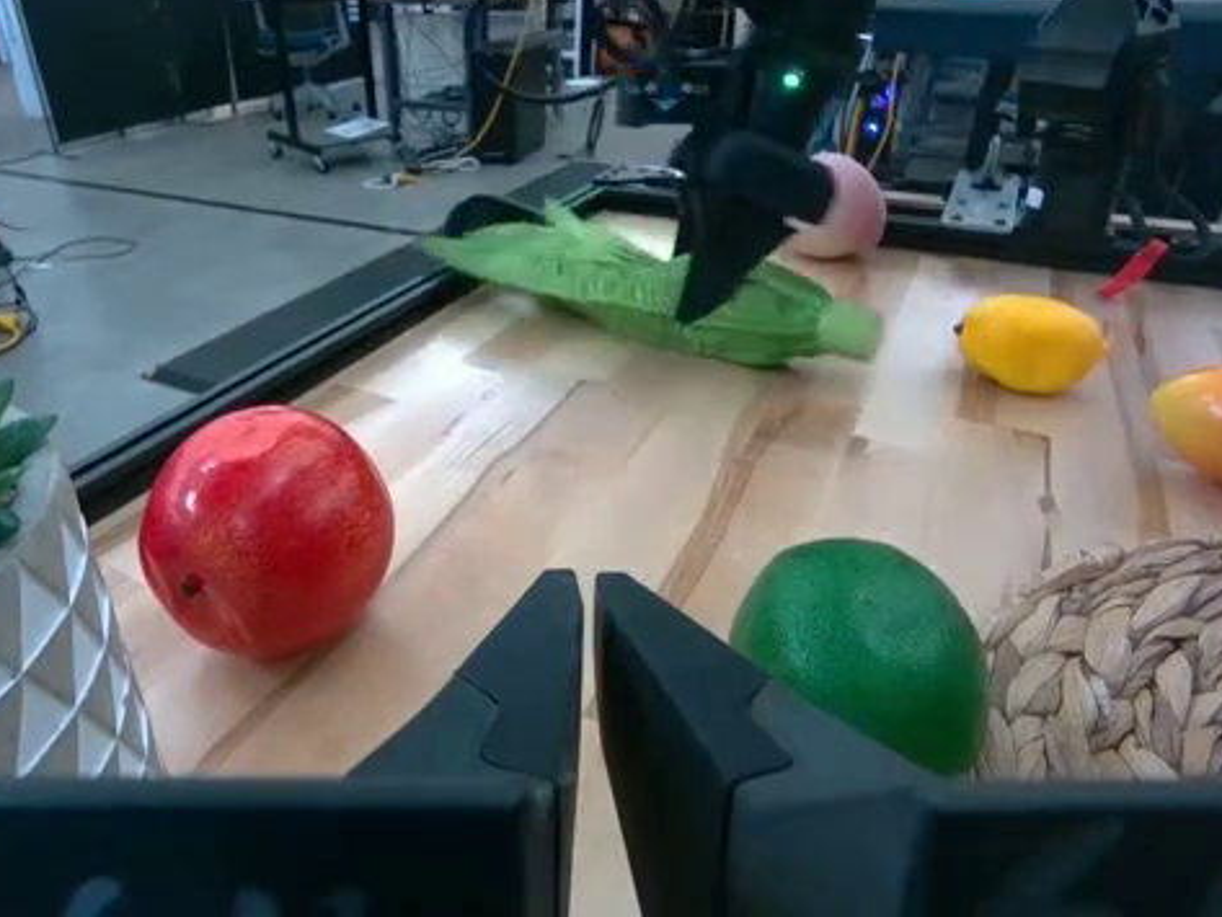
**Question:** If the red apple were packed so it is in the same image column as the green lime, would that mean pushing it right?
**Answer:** yes

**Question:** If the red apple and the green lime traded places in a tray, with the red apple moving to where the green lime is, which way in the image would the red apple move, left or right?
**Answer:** right

